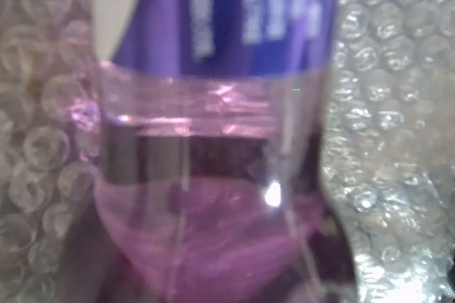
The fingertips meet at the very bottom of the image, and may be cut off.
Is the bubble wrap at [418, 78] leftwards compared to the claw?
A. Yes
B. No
B.
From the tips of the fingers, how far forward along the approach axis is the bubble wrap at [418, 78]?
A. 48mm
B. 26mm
A.
